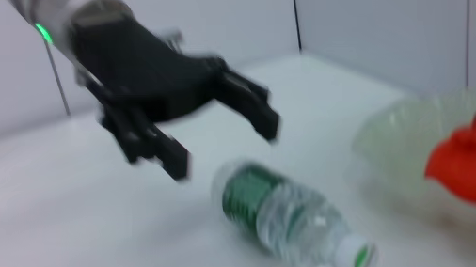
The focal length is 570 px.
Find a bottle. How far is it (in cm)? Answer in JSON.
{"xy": [291, 217], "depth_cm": 45.0}
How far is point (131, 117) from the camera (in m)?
0.37
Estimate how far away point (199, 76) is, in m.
0.40
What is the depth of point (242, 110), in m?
0.42
